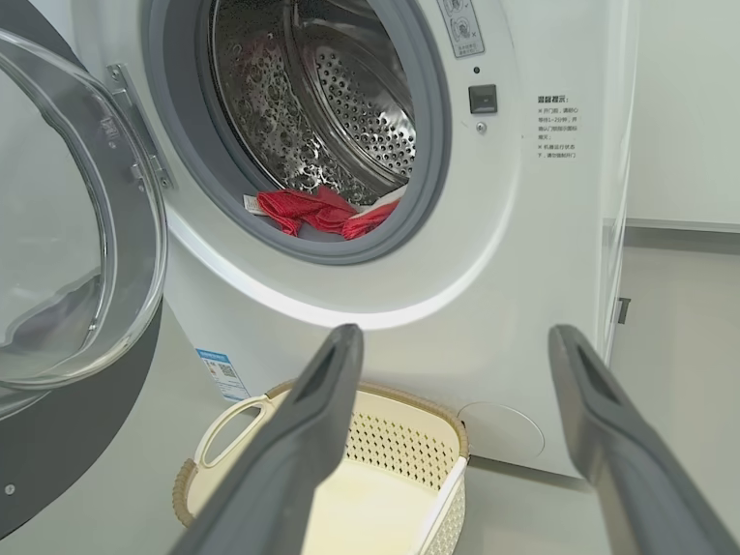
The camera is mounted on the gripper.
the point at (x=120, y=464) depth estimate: 77.3 centimeters
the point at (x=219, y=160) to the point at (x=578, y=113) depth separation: 24.2 centimeters
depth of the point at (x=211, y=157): 57.3 centimeters
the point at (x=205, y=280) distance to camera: 63.7 centimeters
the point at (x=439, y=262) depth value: 47.7 centimeters
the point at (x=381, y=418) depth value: 58.4 centimeters
